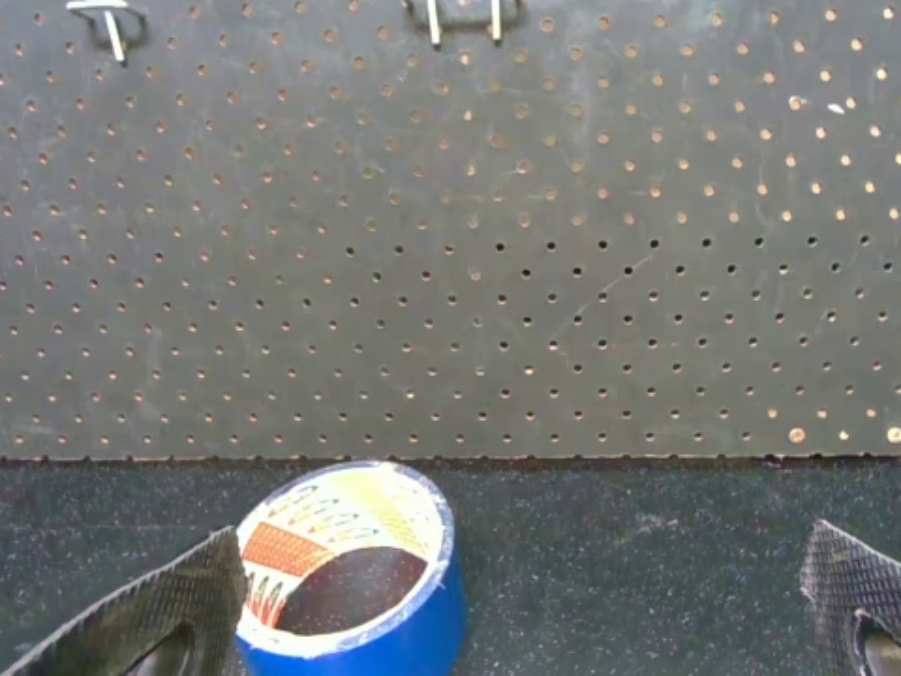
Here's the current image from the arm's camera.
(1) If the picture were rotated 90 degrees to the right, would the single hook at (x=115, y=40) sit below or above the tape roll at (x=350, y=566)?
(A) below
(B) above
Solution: B
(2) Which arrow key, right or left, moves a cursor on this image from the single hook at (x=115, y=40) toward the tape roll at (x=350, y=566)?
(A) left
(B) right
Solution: B
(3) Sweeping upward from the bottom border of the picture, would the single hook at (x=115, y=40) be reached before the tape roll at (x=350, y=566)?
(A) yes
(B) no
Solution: B
